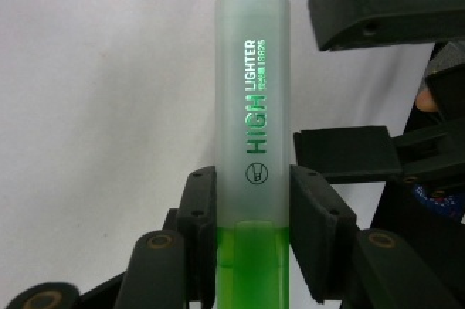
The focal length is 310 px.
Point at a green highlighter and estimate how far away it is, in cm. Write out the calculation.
Location: (253, 20)
Opposite edges: (217, 170), (288, 170)
Apparent span = 288 - 217 = 71 px
Physical span ≈ 2.0 cm
Depth = focal length × physical span / apparent span = 310 × 2.0 / 71 = 8.7 cm
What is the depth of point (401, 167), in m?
0.121
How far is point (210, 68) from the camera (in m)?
0.173
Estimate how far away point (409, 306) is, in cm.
4.7
